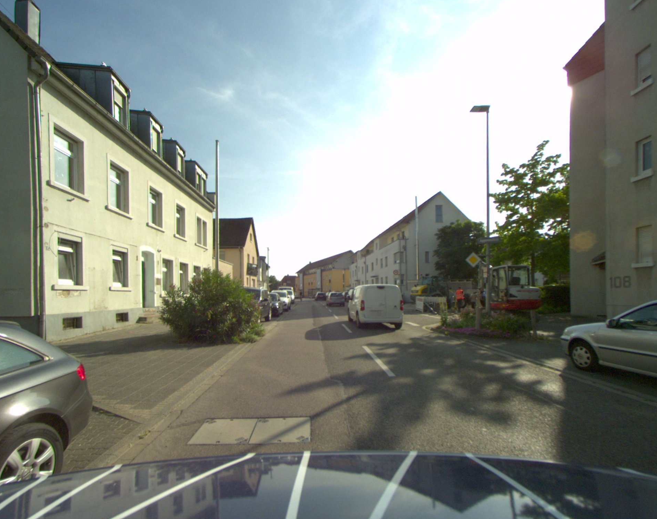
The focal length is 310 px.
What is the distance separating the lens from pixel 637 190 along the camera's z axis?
1100 centimetres

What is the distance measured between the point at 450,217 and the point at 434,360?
35.8 metres

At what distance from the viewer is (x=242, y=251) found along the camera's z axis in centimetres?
3311

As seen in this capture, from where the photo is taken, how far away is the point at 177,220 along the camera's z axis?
18310 millimetres

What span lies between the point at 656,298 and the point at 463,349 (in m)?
5.91

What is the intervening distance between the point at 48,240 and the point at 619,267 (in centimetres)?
1804

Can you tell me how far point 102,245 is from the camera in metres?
11.0

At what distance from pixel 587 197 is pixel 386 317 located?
12993 millimetres

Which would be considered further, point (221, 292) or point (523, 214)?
point (523, 214)

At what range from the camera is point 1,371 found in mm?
1986

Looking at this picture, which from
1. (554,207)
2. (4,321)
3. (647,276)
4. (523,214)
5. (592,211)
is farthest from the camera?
(523,214)

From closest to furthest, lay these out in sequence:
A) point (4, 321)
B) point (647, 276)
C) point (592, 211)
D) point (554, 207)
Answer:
point (4, 321) < point (647, 276) < point (592, 211) < point (554, 207)

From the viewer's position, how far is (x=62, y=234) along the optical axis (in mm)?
9171

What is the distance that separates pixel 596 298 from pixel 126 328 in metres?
21.6

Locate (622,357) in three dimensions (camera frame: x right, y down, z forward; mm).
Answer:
(4610, 1575, 5159)

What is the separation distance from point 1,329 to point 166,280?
8594 mm

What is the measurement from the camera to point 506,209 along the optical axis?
69.4 ft

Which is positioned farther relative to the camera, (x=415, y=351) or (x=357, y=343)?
(x=357, y=343)

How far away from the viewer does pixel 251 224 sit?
36.3 metres

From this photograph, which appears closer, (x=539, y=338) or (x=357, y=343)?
(x=357, y=343)

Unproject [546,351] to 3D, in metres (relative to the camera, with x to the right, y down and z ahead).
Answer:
(6.02, 2.58, 8.96)

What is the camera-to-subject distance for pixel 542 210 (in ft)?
60.6

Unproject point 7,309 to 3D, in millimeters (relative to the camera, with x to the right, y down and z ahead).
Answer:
(-8552, 1325, 7698)
